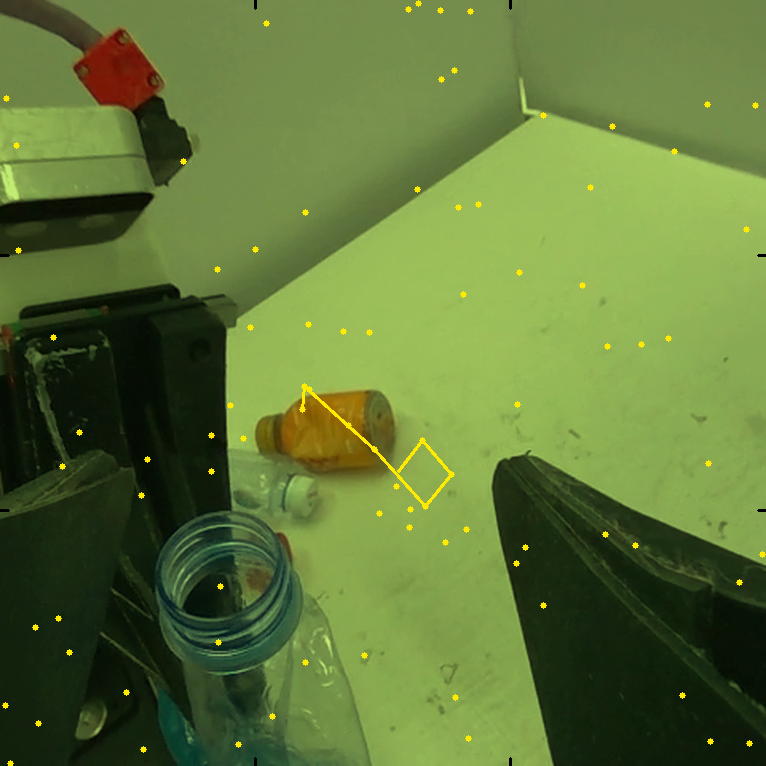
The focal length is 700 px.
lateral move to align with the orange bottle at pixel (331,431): right: 10 mm
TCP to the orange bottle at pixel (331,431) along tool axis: 256 mm
